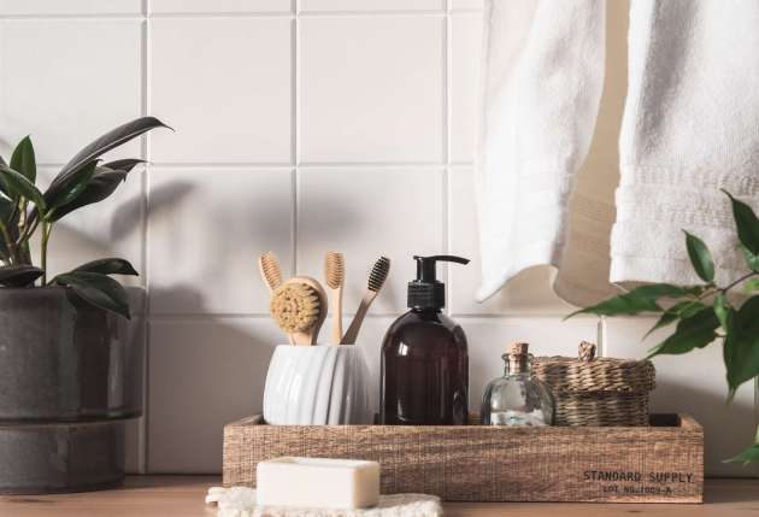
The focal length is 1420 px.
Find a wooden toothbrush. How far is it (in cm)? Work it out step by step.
Position in the image: (335, 289)
Endpoints: (334, 252), (337, 344)
Size in pixels = √((337 − 334)² + (344 − 252)²) = 92 px
Physical size ≈ 8.7 cm
Depth = focal length × physical size / size in pixels = 1420 × 8.7 / 92 = 134.3 cm
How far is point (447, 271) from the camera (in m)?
1.40
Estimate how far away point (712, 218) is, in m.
1.24
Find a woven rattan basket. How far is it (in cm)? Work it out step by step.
Position in the image: (598, 388)
Endpoints: (535, 375), (647, 398)
Size in pixels = √((647 − 535)² + (398 − 375)²) = 114 px
Physical size ≈ 10.1 cm
Depth = focal length × physical size / size in pixels = 1420 × 10.1 / 114 = 125.8 cm
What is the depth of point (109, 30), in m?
1.44
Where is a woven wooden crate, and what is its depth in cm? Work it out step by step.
Position in the image: (495, 458)
Endpoints: (224, 447), (701, 469)
Size in pixels = √((701 − 224)² + (469 − 447)²) = 478 px
Physical size ≈ 40.6 cm
Depth = focal length × physical size / size in pixels = 1420 × 40.6 / 478 = 120.6 cm
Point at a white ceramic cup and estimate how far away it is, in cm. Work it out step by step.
Position in the image: (317, 386)
Endpoints: (264, 388), (366, 385)
Size in pixels = √((366 − 264)² + (388 − 385)²) = 102 px
Physical size ≈ 9.1 cm
Depth = focal length × physical size / size in pixels = 1420 × 9.1 / 102 = 126.7 cm
